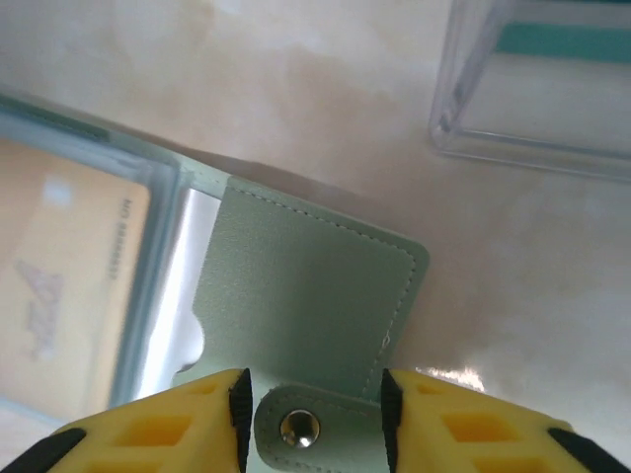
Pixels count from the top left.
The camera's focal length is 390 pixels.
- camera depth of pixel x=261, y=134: 11.0 cm
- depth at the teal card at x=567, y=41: 9.2 cm
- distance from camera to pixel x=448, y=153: 10.1 cm
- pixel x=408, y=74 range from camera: 10.0 cm
